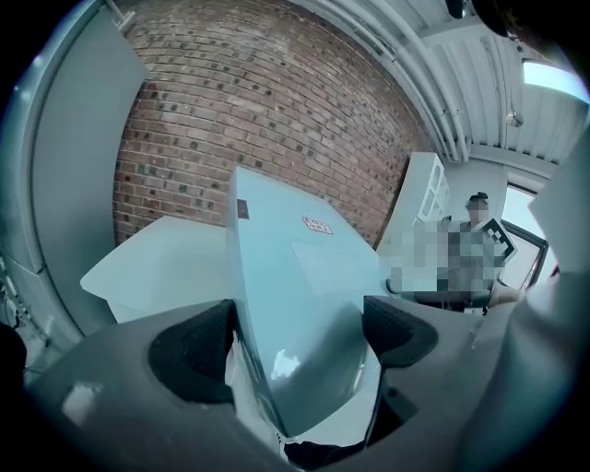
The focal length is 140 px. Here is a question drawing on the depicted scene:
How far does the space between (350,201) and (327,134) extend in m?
0.528

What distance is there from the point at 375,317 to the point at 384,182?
142.6 cm

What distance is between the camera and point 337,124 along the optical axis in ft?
2.546

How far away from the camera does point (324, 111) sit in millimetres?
711

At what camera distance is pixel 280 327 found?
60mm

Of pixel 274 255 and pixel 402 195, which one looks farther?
pixel 402 195

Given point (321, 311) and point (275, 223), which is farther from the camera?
point (275, 223)

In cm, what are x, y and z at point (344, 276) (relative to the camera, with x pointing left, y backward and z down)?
(-4.0, -10.9, 3.5)

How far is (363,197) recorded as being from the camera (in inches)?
42.99

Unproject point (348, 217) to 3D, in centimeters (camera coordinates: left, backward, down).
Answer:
(-43.5, -110.5, -14.0)

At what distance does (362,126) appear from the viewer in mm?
843

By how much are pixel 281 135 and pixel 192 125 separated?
1.588 ft

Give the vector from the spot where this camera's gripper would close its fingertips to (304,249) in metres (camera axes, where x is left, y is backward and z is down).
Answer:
(0.001, -0.001, -0.041)

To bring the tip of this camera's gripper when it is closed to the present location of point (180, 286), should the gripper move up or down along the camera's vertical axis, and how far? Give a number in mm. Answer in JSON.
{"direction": "down", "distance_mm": 88}

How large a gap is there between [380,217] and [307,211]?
139.9 centimetres

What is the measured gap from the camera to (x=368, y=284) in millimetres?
114

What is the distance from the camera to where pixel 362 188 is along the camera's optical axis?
1.053 m

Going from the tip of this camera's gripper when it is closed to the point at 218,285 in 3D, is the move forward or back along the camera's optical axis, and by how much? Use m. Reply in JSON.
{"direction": "forward", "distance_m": 0.257}

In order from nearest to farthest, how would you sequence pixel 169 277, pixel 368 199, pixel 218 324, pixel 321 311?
1. pixel 218 324
2. pixel 321 311
3. pixel 169 277
4. pixel 368 199

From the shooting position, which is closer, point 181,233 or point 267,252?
point 267,252

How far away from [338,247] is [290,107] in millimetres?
905

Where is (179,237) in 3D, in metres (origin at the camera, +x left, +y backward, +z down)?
(0.503, -0.496, 0.015)

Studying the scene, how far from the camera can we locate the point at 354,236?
0.171m

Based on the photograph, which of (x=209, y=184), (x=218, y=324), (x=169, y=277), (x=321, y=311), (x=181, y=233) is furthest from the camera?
(x=209, y=184)

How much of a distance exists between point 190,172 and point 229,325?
0.823 meters

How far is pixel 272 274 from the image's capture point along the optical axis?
0.083 m

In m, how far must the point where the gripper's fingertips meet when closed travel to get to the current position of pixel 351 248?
0.072
